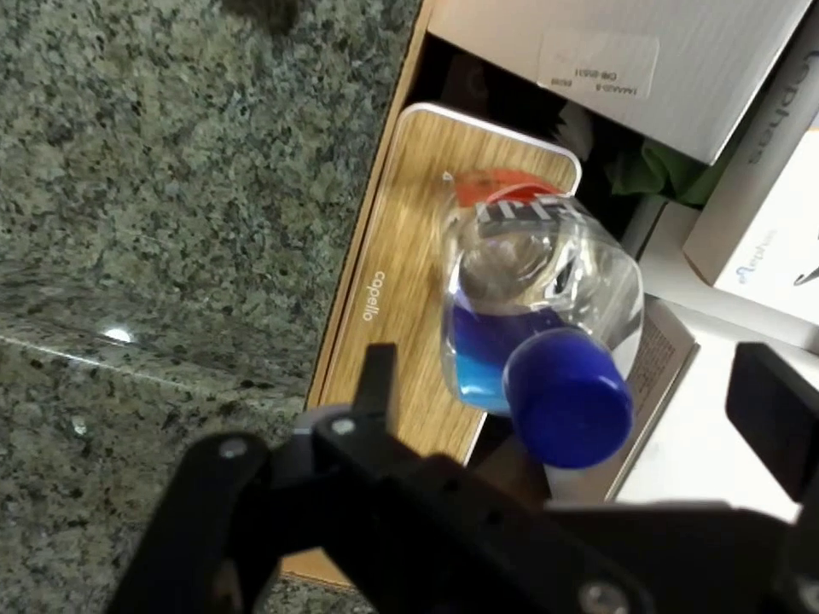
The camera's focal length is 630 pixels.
Does the blue cap at (567, 393) measure less than 50 mm from side to side? True or false?
Answer: True.
how far apart the bottle at (544, 299) and the blue cap at (567, 393)
(Unit: mm) Number only.
Answer: 54
I'm trying to figure out if the bottle at (544, 299) or the blue cap at (567, 393) is closer to the camera. Which?
Answer: blue cap
